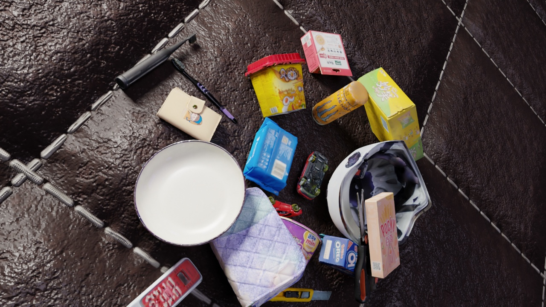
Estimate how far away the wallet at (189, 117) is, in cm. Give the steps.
Edges: (165, 99), (216, 129)
Actual size: about 11.9 cm
Size in pixels = sqrt((216 - 165)^2 + (129 - 99)^2) = 59 px
Focal length: about 390 px
Depth = focal length * actual size / size in pixels = 390 * 11.9 / 59 = 78.7 cm
